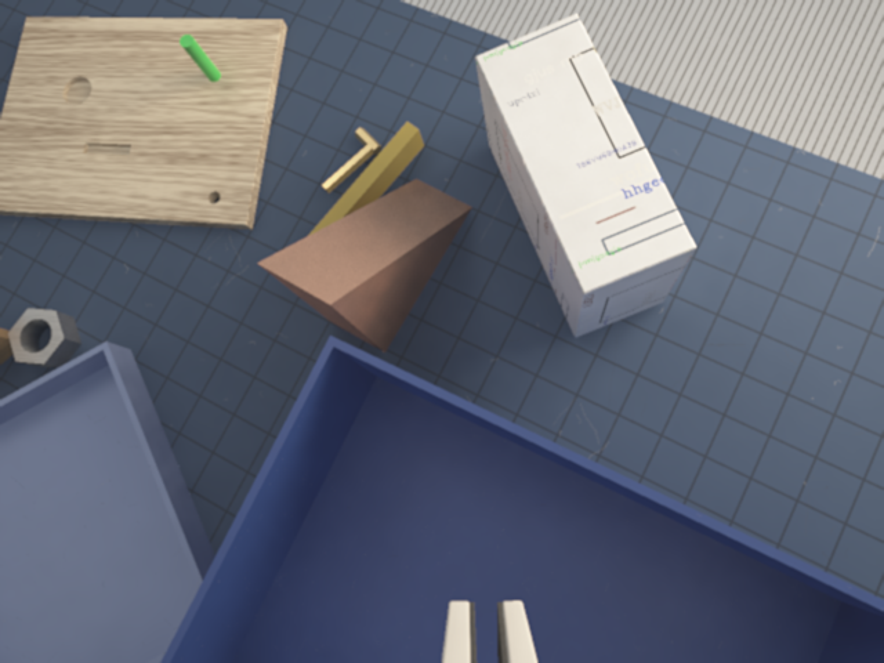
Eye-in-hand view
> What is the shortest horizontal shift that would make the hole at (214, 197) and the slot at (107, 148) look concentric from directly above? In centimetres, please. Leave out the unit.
10.0
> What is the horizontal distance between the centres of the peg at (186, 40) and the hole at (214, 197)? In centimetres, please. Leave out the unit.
9.9
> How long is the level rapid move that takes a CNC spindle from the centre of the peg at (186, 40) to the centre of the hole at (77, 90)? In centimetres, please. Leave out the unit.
11.3
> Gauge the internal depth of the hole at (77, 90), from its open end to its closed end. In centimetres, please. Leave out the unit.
0.5
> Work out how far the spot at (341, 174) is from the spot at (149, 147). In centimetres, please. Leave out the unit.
15.2
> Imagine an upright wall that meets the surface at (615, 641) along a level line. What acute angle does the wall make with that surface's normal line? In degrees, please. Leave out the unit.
0
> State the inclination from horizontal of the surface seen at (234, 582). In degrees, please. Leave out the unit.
90
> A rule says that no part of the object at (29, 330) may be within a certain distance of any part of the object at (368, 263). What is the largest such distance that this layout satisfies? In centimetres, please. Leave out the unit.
18.6
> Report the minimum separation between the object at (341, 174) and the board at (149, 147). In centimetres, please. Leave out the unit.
4.9
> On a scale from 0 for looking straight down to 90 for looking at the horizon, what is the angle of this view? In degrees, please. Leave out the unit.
15
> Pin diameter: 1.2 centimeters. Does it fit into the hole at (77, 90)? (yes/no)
Yes
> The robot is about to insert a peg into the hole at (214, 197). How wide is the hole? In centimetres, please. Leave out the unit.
1.0
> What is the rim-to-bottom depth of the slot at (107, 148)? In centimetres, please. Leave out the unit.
0.5
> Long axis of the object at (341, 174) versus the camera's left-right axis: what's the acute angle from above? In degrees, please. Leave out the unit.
42
